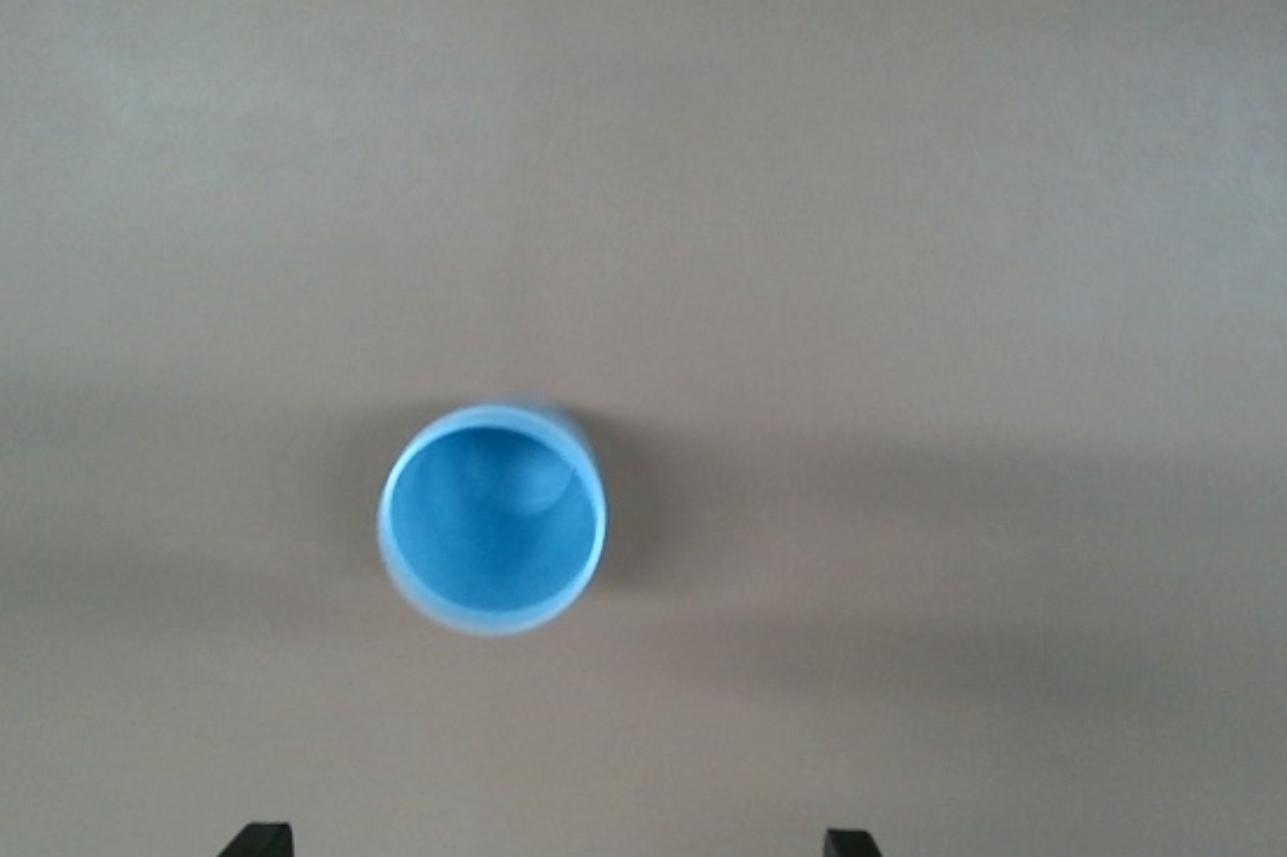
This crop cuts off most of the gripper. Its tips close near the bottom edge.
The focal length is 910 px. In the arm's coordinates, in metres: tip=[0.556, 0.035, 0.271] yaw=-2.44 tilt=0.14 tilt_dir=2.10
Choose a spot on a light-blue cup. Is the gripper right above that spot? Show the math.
Light-blue cup: pixel (494, 498)
Where the gripper would land: (611, 505)
Gap right in the picture ≈ -0.053 m
Gap up in the picture ≈ 0.005 m
Picture right, in the arm's axes = (cos(yaw), sin(yaw)) = (cos(-2.44), sin(-2.44)) = (-0.764, -0.645)
Picture up, in the arm's axes = (-sin(yaw), cos(yaw)) = (0.645, -0.764)
Move = gap right · picture right + gap up · picture up = -0.053 · (-0.764, -0.645) + 0.005 · (0.645, -0.764) = (0.044, 0.030) m
New position = tip + move = (0.556, 0.035) + (0.044, 0.030) = (0.600, 0.065) m
Distance to move = √(0.044² + 0.030²) = 0.053 m
Lined up (within 0.02 m)? 0.053 ≥ 0.02, so no
